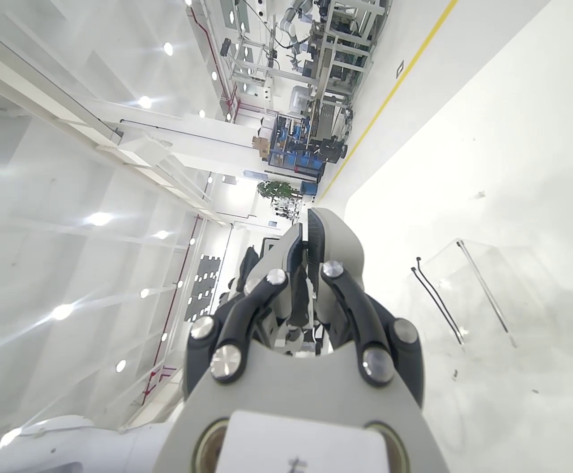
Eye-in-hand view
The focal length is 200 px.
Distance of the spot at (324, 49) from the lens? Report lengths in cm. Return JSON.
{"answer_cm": 321.8}
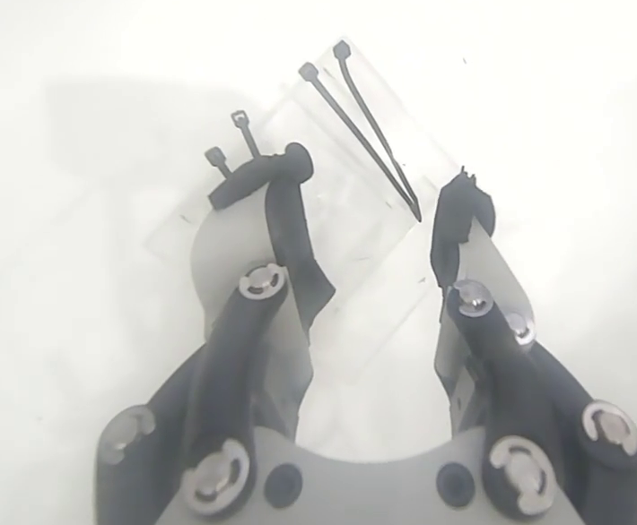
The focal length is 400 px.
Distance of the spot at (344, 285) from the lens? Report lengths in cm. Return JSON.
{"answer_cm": 20.0}
